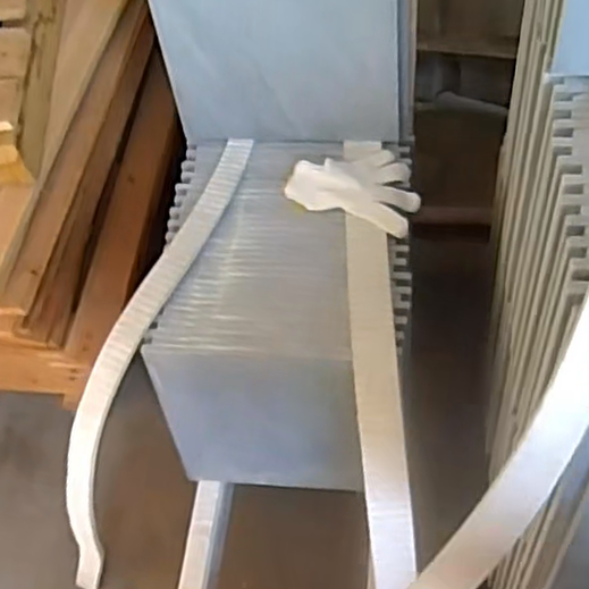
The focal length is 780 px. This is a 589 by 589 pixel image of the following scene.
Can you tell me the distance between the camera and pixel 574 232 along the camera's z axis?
60.7 centimetres

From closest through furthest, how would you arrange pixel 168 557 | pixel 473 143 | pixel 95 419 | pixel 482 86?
pixel 95 419
pixel 168 557
pixel 473 143
pixel 482 86

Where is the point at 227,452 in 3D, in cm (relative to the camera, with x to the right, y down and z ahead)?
(-8.9, 21.0, 104.6)

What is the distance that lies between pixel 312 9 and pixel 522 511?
0.657m

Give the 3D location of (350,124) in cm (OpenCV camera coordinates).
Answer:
(7.6, -23.2, 106.1)

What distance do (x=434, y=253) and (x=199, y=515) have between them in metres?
0.584

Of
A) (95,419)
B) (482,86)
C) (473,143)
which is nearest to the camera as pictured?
(95,419)

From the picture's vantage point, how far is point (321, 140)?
1.085 m

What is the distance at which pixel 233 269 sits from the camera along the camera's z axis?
0.992 meters

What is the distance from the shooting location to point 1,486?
1.350 meters

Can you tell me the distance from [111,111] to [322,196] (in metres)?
0.450

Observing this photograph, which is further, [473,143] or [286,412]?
[473,143]

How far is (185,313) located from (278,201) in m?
0.199

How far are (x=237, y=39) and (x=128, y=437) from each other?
64.1 cm

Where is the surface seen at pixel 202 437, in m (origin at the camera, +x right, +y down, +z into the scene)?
(-0.120, 0.187, 1.030)

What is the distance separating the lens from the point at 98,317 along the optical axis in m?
1.275

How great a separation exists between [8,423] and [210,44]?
77.6 centimetres

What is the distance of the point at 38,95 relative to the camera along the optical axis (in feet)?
3.456

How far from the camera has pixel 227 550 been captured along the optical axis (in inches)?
46.77

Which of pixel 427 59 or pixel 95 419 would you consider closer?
pixel 95 419

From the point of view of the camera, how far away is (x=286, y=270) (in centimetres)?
99.0

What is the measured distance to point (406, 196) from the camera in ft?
3.311

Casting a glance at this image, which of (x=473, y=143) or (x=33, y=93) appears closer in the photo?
(x=33, y=93)
